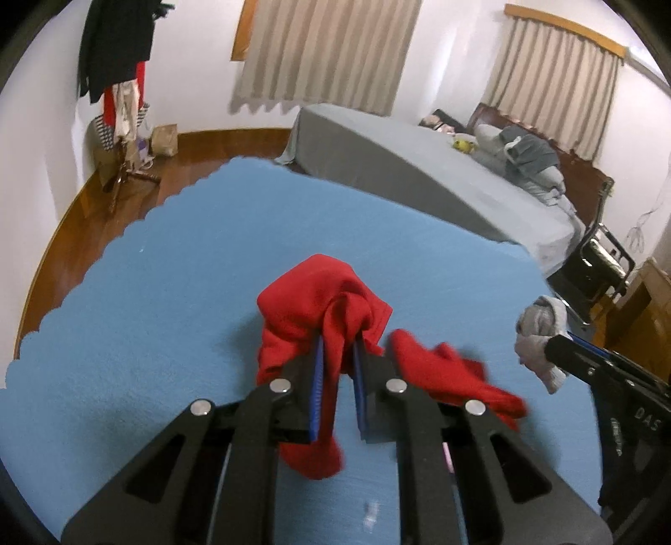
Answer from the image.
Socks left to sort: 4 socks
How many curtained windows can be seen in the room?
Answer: There are two curtained windows.
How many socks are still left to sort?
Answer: 4 socks
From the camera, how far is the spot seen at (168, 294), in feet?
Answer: 0.6 ft
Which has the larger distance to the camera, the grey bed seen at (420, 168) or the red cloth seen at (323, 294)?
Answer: the grey bed
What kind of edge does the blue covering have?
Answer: A scalloped, wavy edge
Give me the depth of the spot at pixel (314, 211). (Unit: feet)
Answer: 1.0 ft
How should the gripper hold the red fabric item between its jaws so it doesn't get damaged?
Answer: Gently, without yanking or stretching it
